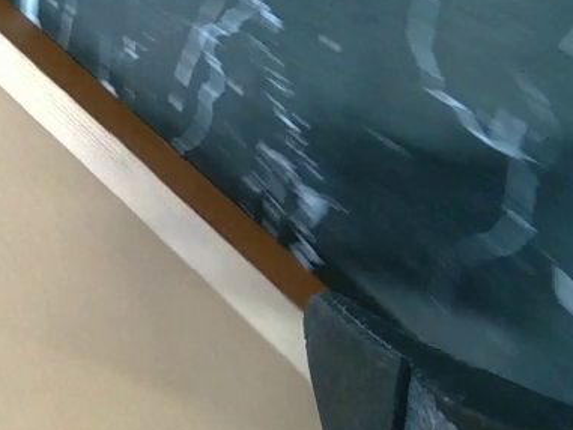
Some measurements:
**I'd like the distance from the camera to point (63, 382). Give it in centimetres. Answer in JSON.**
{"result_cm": 23.3}

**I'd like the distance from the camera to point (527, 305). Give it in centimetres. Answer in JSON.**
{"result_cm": 17.7}

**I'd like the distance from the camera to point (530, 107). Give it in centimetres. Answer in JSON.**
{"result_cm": 16.6}

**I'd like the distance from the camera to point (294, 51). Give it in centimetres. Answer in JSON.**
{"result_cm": 18.2}

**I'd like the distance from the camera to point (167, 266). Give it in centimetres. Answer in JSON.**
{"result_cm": 20.3}

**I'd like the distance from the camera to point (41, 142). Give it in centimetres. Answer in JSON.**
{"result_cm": 21.0}

